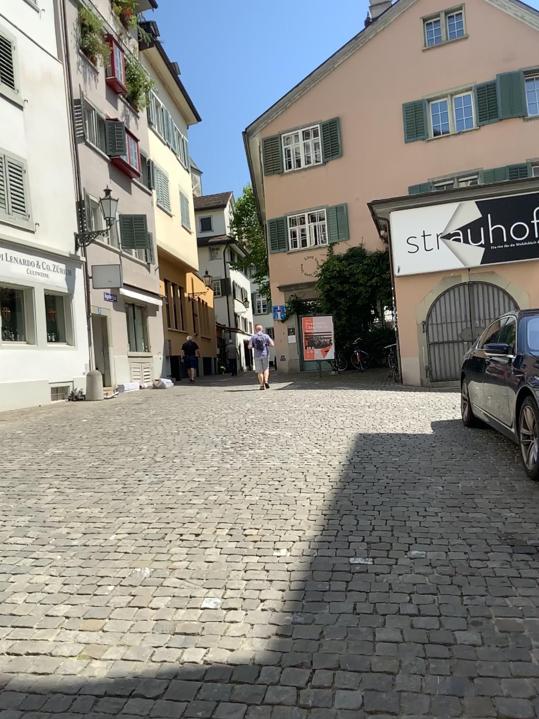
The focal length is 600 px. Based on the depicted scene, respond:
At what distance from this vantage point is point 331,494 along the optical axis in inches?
180

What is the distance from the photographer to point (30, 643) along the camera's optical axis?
2547 millimetres

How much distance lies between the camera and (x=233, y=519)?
13.4 feet

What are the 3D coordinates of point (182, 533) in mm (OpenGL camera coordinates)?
(-561, -1121, -3814)

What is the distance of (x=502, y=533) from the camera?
3.55 metres

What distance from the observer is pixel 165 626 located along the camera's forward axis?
8.57 feet

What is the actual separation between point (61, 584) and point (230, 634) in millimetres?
1129

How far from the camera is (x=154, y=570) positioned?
3.23 m

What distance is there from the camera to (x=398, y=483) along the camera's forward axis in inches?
188

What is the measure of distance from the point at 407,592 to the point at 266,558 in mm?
827

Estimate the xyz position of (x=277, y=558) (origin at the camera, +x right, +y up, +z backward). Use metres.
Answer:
(0.04, -1.11, -3.31)

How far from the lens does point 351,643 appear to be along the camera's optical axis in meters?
2.42

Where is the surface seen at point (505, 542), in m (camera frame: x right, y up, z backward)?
(1.34, -1.05, -3.41)

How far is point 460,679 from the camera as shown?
7.07 ft
